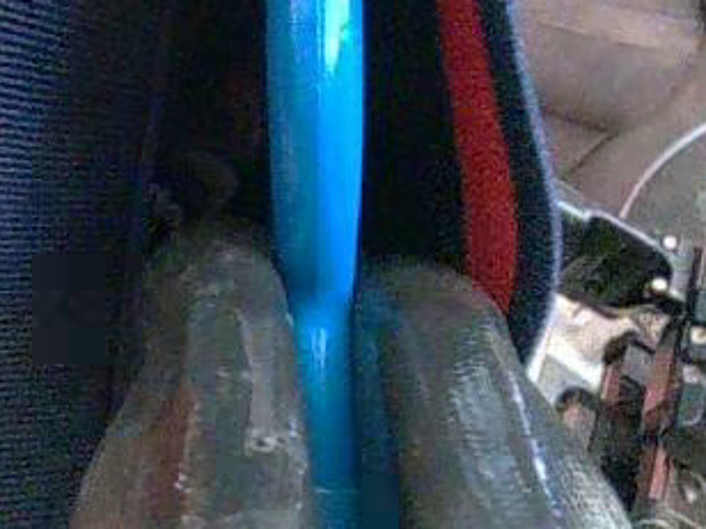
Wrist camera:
Estimate the distance between the camera and the spot at x=498, y=472. Use millimeters. Answer: 64 mm
distance camera the spot at x=457, y=37
Use millimeters. Answer: 88 mm
Give me the range from the camera to the spot at x=404, y=285. Use millimeters. Answer: 83 mm
